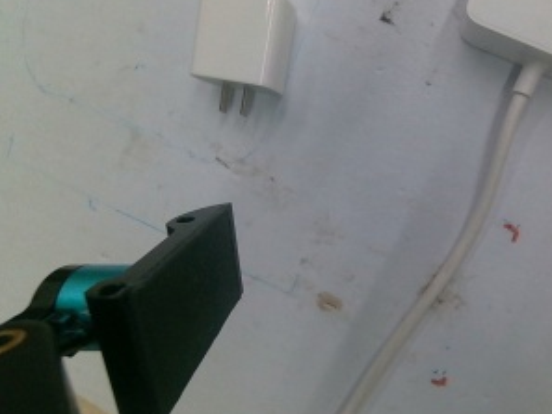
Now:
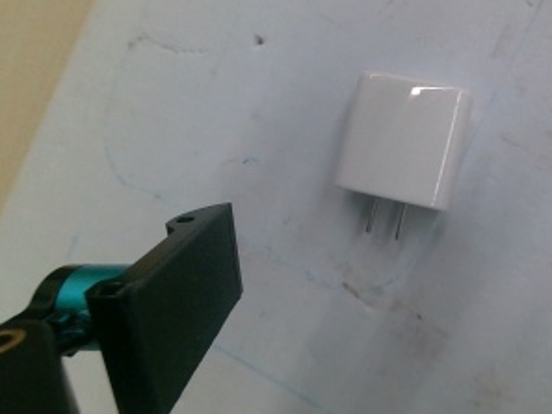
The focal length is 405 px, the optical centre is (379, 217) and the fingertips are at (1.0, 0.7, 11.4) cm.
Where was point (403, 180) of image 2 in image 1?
[239, 65]
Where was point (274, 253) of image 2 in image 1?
[164, 138]
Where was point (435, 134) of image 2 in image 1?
[260, 28]
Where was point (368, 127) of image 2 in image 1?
[211, 25]
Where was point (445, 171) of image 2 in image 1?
[268, 56]
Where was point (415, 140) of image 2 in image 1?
[245, 33]
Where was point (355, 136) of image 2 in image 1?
[202, 34]
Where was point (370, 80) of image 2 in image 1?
out of view
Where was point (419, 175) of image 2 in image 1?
[249, 61]
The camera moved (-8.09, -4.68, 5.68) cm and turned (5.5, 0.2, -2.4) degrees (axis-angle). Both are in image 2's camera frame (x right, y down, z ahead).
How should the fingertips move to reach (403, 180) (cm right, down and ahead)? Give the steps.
In image 1: (239, 65)
Lens distortion: small
Without the rotation = (239, 65) rotated by (-5.5, -0.2, 2.4) degrees = (247, 102)
Disparity in x = 247 − 403 = -156 px
Pixels from centre = 247 − 379 = -132 px
Depth = (focal length × move right − pixels from centre × move ahead) ÷ disparity = (405 × (-8.09) − (-132) × 5.68) ÷ (-156) = (-3276.45 − (-749.76)) ÷ (-156) = -2526.69 ÷ (-156) = 16.2 cm
Right of the camera = (x − centre x) × depth ÷ focal length = (403 − 379) × 16.2 ÷ 405 = 1.0 cm
Down from the camera = (y − centre y) × depth ÷ focal length = (180 − 217) × 16.2 ÷ 405 = -1.5 cm
Offset = (right, down, depth) − fingertips = (1.0, -1.5, 16.2) − (1.0, 0.7, 11.4) = (0.0, -2.2, 4.8) cm
Between the fingers? no
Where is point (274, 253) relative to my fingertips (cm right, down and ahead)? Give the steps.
In image 1: (164, 138)
Lens distortion: small
Without the rotation = (164, 138) rotated by (-5.5, -0.2, 2.4) degrees = (168, 169)
Disparity in x = 168 − 274 = -106 px
Pixels from centre = 168 − 379 = -211 px
Depth = (focal length × move right − pixels from centre × move ahead) ÷ disparity = (405 × (-8.09) − (-211) × 5.68) ÷ (-106) = (-3276.45 − (-1198.48)) ÷ (-106) = -2077.97 ÷ (-106) = 19.6 cm
Right of the camera = (x − centre x) × depth ÷ focal length = (274 − 379) × 19.6 ÷ 405 = -5.1 cm
Down from the camera = (y − centre y) × depth ÷ focal length = (253 − 217) × 19.6 ÷ 405 = 1.7 cm
Offset = (right, down, depth) − fingertips = (-5.1, 1.7, 19.6) − (1.0, 0.7, 11.4) = (-6.1, 1.0, 8.2) cm
Between the fingers? no
